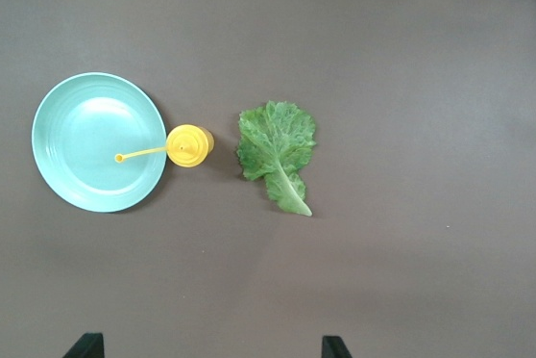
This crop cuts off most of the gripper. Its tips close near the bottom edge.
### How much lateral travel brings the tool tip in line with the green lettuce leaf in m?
It comes to 0.064 m right.

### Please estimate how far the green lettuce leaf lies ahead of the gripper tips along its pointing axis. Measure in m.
Close to 0.384 m.

